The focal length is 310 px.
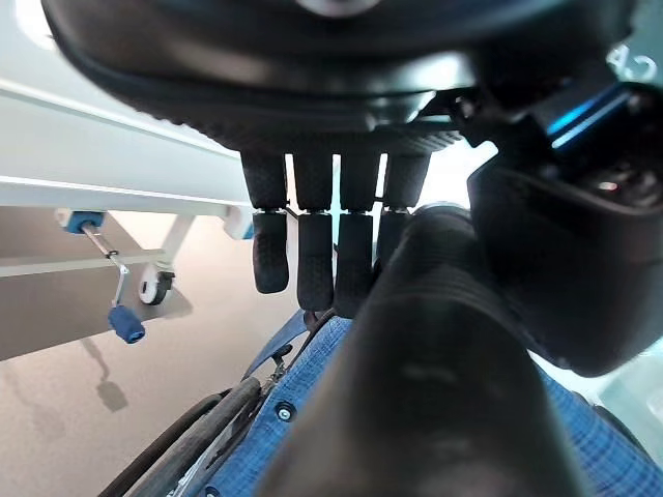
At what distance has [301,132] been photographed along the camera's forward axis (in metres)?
0.069

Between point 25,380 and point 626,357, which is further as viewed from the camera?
point 25,380

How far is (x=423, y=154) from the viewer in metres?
0.096

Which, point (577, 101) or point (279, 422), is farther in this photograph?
point (279, 422)

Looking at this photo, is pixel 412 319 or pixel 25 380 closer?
pixel 412 319

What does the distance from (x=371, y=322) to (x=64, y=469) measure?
68.5 cm

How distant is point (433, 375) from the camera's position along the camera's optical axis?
47 millimetres

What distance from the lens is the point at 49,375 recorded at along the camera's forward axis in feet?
1.837

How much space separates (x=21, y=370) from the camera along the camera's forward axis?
21.19 inches

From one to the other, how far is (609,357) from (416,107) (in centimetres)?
6.3

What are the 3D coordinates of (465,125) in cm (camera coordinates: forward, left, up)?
(6.2, -2.3, 2.7)

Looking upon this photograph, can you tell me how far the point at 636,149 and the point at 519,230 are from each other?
2.2 cm

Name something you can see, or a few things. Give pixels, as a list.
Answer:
- dark handle grip (435, 383)

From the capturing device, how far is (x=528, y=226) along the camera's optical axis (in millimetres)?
62

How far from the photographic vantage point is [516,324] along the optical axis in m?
0.062

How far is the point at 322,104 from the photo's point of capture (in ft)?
0.190

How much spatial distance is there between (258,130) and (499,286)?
0.215 ft

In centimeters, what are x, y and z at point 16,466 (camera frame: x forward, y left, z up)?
(44.1, 48.6, -30.3)
